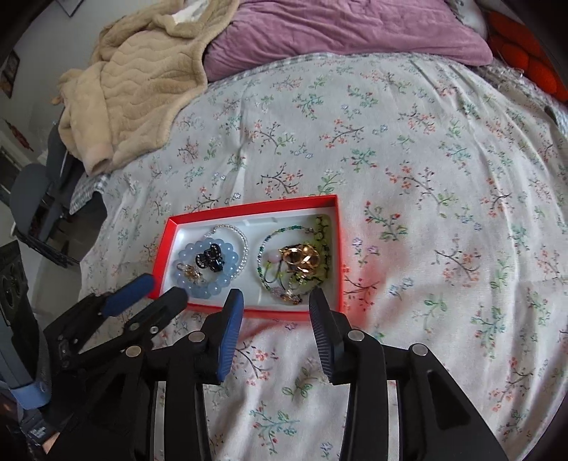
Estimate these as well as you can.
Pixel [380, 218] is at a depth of 211 mm.
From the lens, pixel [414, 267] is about 176 mm away.
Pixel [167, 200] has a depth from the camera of 340 mm.
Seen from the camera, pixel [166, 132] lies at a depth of 402 mm.
